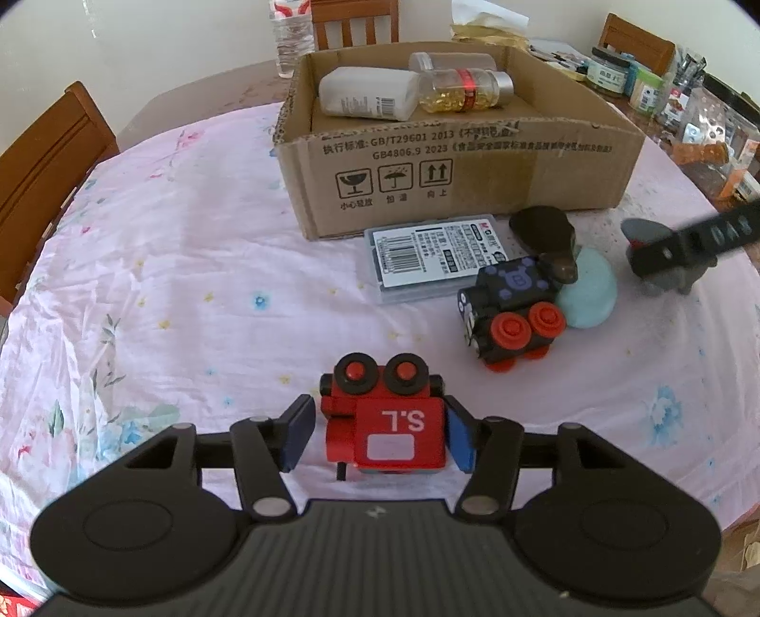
(1) With the camera at the origin and axes x right, y up, z backward, what are the coordinates of the red toy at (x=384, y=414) in meters?
Solution: [0.003, -0.036, -0.131]
